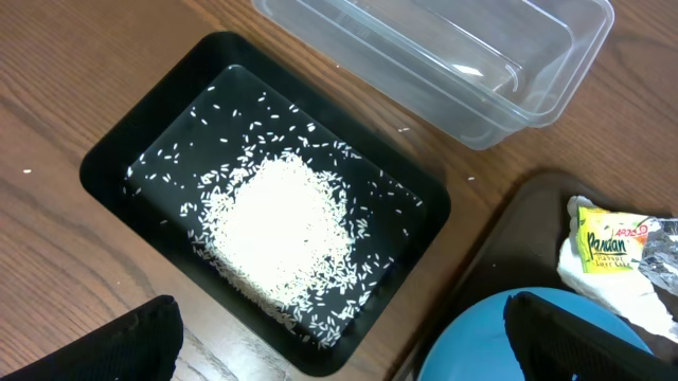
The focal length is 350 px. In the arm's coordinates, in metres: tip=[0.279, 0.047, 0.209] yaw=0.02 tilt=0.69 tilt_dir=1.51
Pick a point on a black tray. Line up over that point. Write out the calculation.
Black tray: pixel (225, 74)
Going straight down, the gripper lands at: (323, 285)
Error right in the picture ≈ -0.103 m
Error up in the picture ≈ 0.203 m
Picture right, in the arm's axes = (cos(yaw), sin(yaw)) = (cos(0.02), sin(0.02)) = (1.000, 0.020)
Picture up, in the arm's axes = (-sin(yaw), cos(yaw)) = (-0.020, 1.000)
Move = error right × picture right + error up × picture up = -0.103 × (1.000, 0.020) + 0.203 × (-0.020, 1.000) = (-0.107, 0.201) m
Goal = tip + move = (0.279, 0.047) + (-0.107, 0.201) = (0.172, 0.248) m
Length of the move = √((-0.107)² + 0.201²) = 0.228 m
Lined up already (within 0.02 m)? 0.228 ≥ 0.02, so no
